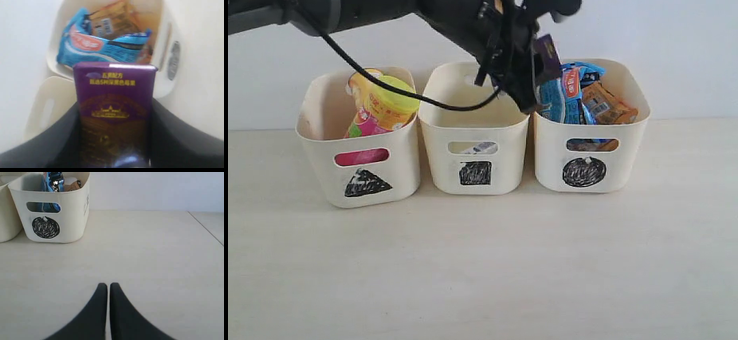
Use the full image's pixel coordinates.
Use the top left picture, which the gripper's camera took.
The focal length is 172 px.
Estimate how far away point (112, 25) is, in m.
0.350
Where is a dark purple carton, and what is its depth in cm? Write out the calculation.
Position in the image: (113, 105)
Edges: (80, 115), (149, 115)
Span in pixels = 149 − 80 = 69 px
Actual span ≈ 4.0 cm
Depth = focal length × actual span / span in pixels = 172 × 4.0 / 69 = 10.0 cm
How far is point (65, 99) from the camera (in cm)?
42.0
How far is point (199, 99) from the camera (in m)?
0.316
